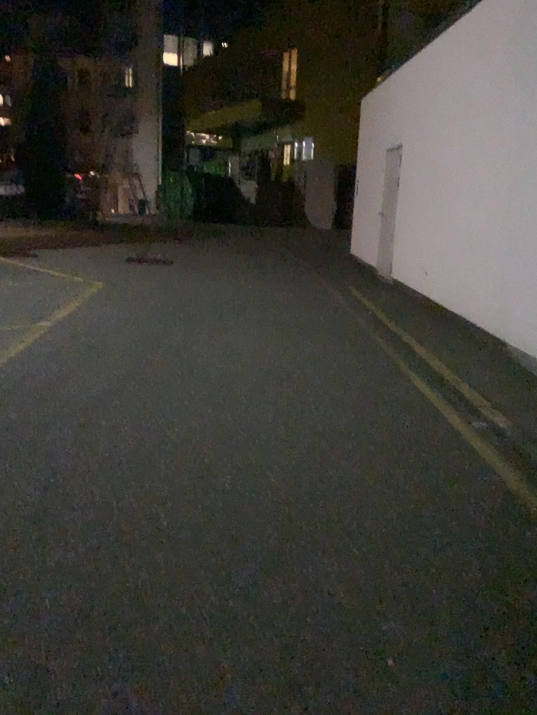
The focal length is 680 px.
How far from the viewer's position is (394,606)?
2469 millimetres

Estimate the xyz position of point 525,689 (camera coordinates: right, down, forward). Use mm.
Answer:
(775, 1002, 2094)

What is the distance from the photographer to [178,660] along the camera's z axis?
2110 mm

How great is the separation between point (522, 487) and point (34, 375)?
3337 mm

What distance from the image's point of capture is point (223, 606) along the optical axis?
7.84 ft

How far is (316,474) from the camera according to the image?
356 cm

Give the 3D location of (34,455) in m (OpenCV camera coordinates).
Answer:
(-1.23, 0.51, 3.55)

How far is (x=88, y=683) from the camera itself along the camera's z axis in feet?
6.52

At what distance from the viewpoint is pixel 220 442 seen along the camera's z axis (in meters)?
3.92

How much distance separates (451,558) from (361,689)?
3.06 feet

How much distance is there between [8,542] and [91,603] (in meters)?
0.56

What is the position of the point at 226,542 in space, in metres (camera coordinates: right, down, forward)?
(-0.17, 0.76, 2.82)

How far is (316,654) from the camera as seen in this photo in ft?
7.15

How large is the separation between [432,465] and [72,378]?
2.60m

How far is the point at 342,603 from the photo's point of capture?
8.08 feet

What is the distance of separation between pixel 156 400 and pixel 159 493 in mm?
1438

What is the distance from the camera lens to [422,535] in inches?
118
